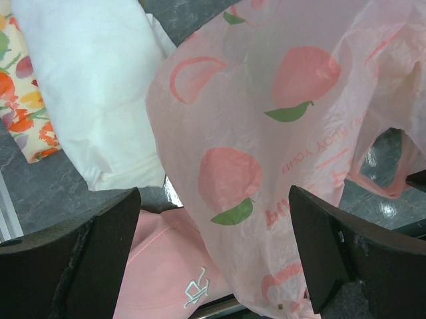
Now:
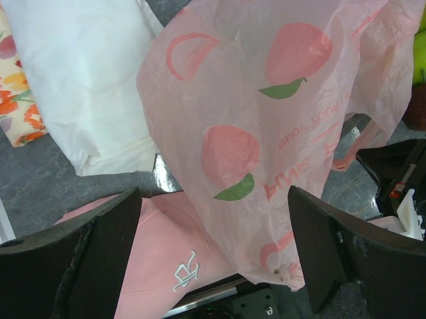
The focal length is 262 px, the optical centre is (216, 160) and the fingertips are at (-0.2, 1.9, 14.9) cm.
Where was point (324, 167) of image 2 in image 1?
[332, 196]
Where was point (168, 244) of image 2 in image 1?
[179, 261]
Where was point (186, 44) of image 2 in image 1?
[191, 68]
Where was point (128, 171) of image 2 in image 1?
[139, 186]
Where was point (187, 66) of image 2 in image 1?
[189, 89]
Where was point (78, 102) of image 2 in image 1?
[91, 120]
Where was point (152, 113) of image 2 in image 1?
[156, 133]
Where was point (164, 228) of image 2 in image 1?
[175, 245]
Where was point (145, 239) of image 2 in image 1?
[155, 255]
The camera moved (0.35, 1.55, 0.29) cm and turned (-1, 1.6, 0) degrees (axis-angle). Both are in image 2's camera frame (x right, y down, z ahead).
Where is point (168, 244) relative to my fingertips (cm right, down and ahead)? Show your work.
In image 1: (179, 261)
Lens distortion: small
Corrected for the turn = (179, 261) rotated by (1, -1.6, 0) degrees = (172, 256)
Shift in y = 256 − 244 = 12 px
Pixels from centre = 256 − 160 = 96 px
Depth = (focal length × move down − pixels from centre × move ahead) / shift = (262 × 1.55 − 96 × 0.29) / 12 = (406.1 − 27.84) / 12 = 378.26 / 12 = 31.5 cm
Right of the camera = (x − centre x) × depth / focal length = (168 − 216) × 31.5 / 262 = -5.8 cm
Down from the camera = (y − centre y) × depth / focal length = (244 − 160) × 31.5 / 262 = 10.1 cm
Offset = (right, down, depth) − fingertips = (-5.8, 10.1, 31.5) − (-0.2, 1.9, 14.9) = (-5.6, 8.2, 16.6) cm
Between the fingers? no
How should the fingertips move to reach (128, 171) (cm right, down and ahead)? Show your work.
In image 1: (139, 186)
Lens distortion: small
Corrected for the turn = (139, 186) rotated by (1, -1.6, 0) degrees = (131, 182)
Shift in y = 182 − 171 = 11 px
Pixels from centre = 182 − 160 = 22 px
Depth = (focal length × move down − pixels from centre × move ahead) / shift = (262 × 1.55 − 22 × 0.29) / 11 = (406.1 − 6.38) / 11 = 399.72 / 11 = 36.3 cm
Right of the camera = (x − centre x) × depth / focal length = (128 − 216) × 36.3 / 262 = -12.2 cm
Down from the camera = (y − centre y) × depth / focal length = (171 − 160) × 36.3 / 262 = 1.5 cm
Offset = (right, down, depth) − fingertips = (-12.2, 1.5, 36.3) − (-0.2, 1.9, 14.9) = (-12.0, -0.4, 21.4) cm
Between the fingers? no
